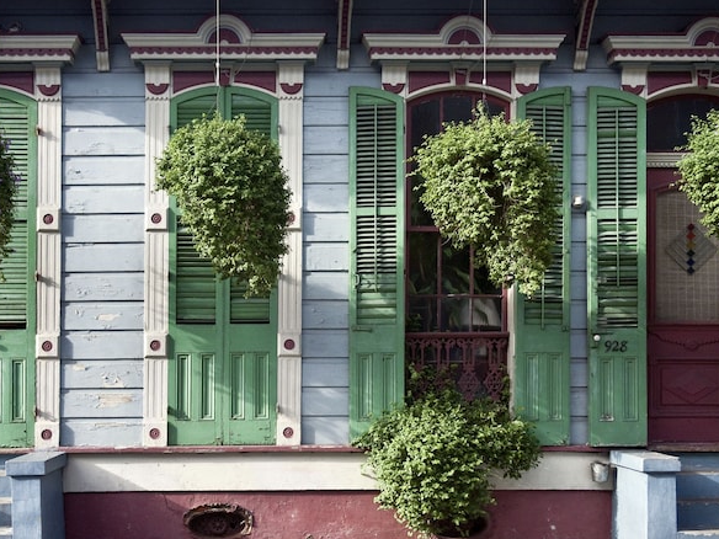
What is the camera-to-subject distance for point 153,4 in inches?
304

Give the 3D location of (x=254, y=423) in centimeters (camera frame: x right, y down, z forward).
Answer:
(-89, 130, 769)

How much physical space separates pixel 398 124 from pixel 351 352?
78.1 inches

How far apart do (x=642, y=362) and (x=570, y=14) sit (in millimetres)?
3068

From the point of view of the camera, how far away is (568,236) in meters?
7.86

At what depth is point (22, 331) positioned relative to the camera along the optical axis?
25.0ft

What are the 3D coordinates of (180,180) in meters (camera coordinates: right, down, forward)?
(-1.33, -0.66, 6.73)

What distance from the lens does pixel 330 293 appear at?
7769 millimetres

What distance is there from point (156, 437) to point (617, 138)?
184 inches

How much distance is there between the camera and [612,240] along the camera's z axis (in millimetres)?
7865

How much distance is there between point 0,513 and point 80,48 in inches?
154

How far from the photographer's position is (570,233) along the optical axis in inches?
310

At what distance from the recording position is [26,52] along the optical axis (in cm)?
753

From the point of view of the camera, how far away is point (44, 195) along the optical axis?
25.0 feet

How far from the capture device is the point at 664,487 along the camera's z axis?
7161 mm

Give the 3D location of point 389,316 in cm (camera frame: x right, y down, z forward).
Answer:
(25, 40, 774)

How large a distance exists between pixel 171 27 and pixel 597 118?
375 cm

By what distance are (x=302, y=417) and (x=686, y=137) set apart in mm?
4172
